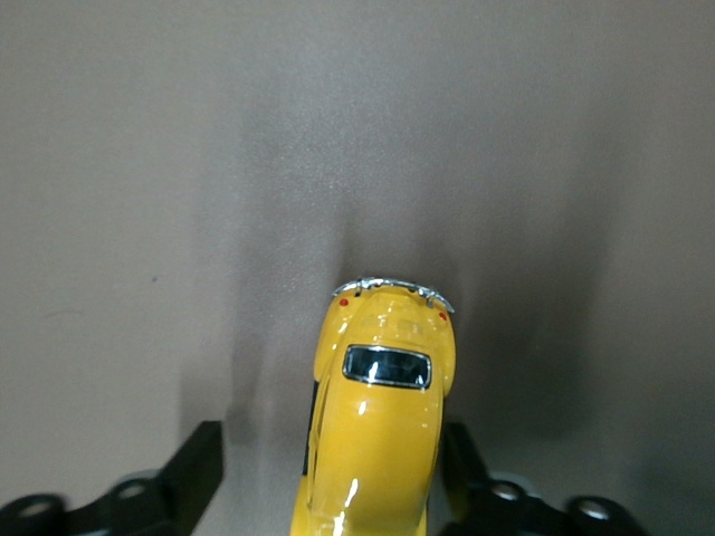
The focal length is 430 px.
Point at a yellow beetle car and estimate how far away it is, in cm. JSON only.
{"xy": [383, 371], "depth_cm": 12.2}
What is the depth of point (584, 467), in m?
0.154
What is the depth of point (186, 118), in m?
0.149
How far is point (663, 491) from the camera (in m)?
0.154
